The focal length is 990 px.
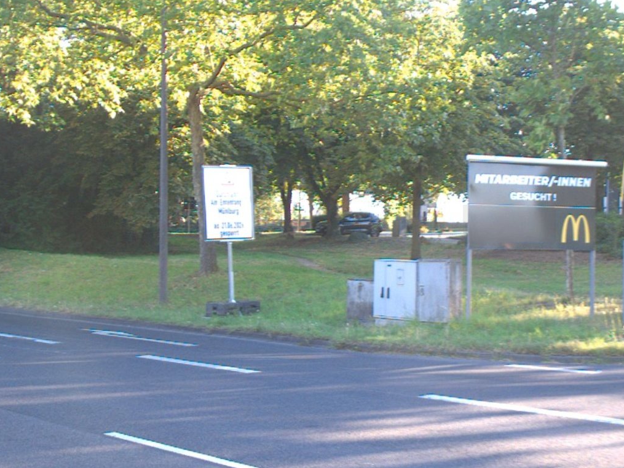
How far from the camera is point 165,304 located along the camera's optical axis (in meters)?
25.8

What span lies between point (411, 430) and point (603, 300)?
12636mm

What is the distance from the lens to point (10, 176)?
4578 cm

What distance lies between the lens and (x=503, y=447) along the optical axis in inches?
314

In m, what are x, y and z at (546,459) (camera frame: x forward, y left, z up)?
(7.43, -1.78, -1.63)

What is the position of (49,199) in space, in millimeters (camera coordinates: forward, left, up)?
(45151, 11701, 1451)

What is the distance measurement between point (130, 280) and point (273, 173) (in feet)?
73.9

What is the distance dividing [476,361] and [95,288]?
18.1 meters

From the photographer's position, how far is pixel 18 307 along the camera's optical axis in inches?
1105

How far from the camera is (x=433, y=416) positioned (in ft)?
31.2

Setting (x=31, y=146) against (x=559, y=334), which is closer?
(x=559, y=334)

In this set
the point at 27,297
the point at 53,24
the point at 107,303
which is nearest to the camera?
the point at 107,303

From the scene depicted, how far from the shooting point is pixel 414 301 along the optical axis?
1861cm

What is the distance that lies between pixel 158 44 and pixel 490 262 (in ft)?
56.4

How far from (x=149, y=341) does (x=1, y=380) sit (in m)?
6.04

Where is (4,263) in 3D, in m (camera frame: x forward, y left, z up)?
(40.43, 12.24, -1.14)

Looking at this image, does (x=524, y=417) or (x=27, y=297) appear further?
(x=27, y=297)

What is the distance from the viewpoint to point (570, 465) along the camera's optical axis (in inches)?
283

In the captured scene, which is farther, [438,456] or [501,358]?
[501,358]

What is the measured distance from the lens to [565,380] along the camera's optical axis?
12365 mm

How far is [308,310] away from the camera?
21.5 meters

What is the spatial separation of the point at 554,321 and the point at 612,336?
1.68 metres

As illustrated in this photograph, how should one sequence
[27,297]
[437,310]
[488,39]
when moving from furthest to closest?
[27,297]
[488,39]
[437,310]
